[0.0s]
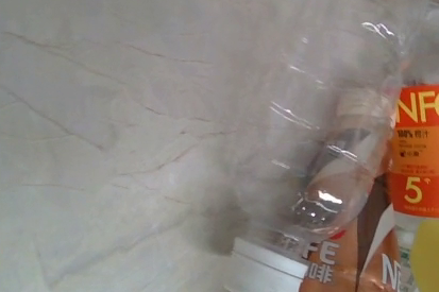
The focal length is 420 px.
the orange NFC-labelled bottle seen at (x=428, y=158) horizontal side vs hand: Right
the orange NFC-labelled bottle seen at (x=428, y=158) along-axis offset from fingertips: 12.3 cm
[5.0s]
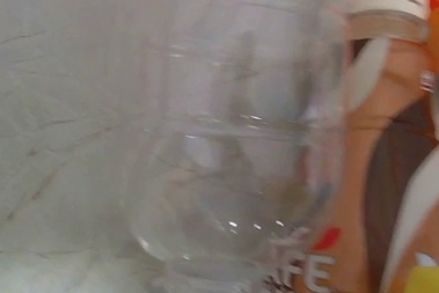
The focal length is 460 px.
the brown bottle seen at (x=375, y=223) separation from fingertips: 5.2 cm
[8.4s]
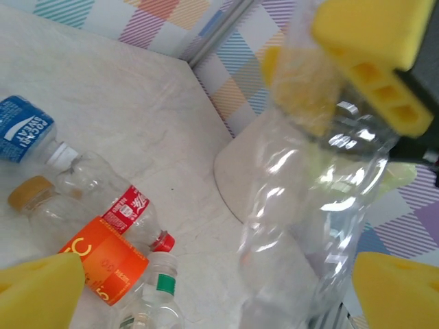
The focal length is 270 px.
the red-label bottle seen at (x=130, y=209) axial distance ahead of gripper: 18.8 cm
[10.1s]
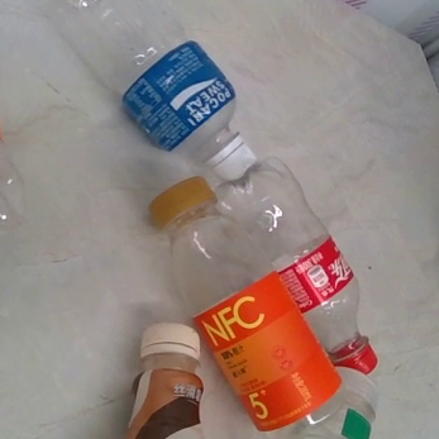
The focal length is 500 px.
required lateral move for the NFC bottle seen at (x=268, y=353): Right
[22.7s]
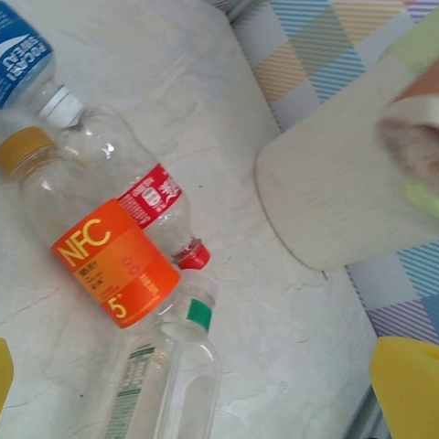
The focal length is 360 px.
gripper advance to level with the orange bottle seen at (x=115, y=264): 12.7 cm
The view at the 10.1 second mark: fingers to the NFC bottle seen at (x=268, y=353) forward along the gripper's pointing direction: 14.3 cm
